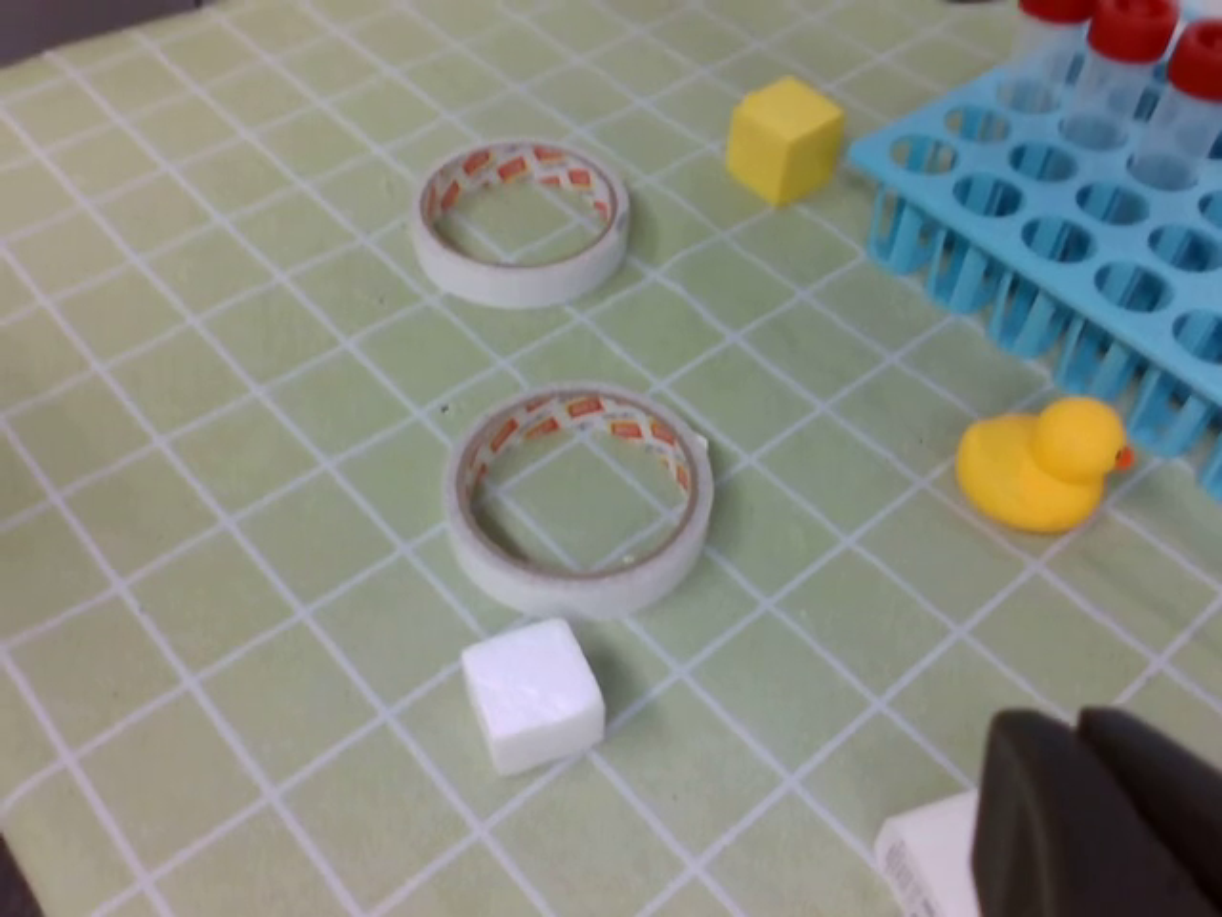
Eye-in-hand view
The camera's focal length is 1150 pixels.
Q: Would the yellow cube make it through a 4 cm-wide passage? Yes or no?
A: No
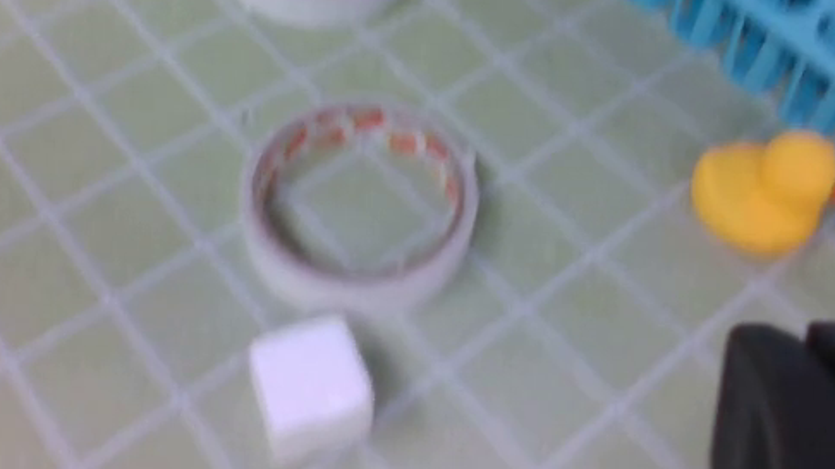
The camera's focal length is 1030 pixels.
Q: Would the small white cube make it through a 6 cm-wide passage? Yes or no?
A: Yes
